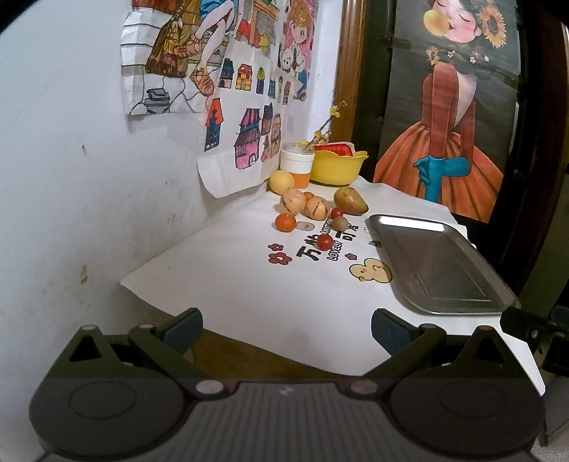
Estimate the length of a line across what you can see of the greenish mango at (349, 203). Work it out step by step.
Actual size ≈ 7.1 cm
Edges: (338, 188), (359, 216)
Apparent size = sqrt((359 - 338)^2 + (216 - 188)^2) = 35 px
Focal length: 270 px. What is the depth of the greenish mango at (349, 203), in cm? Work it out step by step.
Depth = focal length * actual size / apparent size = 270 * 7.1 / 35 = 54.8 cm
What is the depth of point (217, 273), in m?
0.300
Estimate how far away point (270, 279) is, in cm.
30.3
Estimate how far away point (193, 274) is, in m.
0.289
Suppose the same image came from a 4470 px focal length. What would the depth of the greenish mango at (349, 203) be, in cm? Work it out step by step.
Depth = focal length * actual size / apparent size = 4470 * 7.1 / 35 = 906.8 cm
